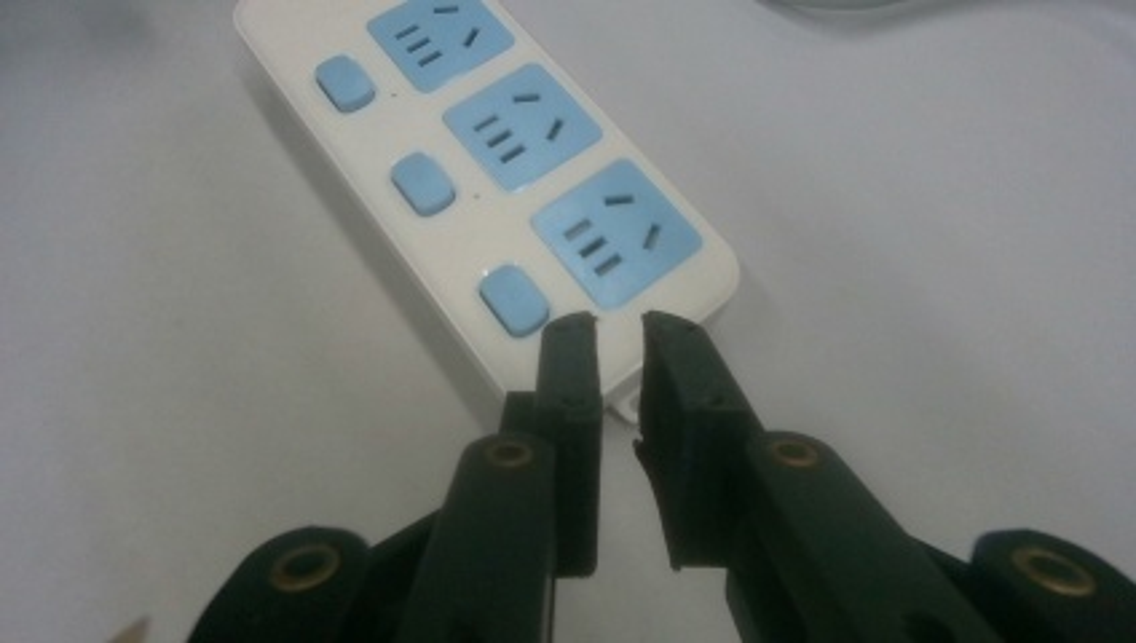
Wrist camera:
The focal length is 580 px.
<question>Imagine sliding the blue switch at 419,178 to where the blue button at 510,293 is: how far left/right, up/down and forward/back does it go, by the camera's axes?</question>
<answer>Right: 1.0 inches, down: 1.2 inches and back: 0.3 inches</answer>
<question>Is the blue switch more than 1 inch wide?</question>
<answer>No</answer>
<question>What displacement of the blue switch at 419,178, in camera-frame left/right, up/down and forward/back, would make it coincide with the power strip at 537,223?</question>
<answer>Right: 1.2 inches, down: 0.5 inches and back: 0.1 inches</answer>
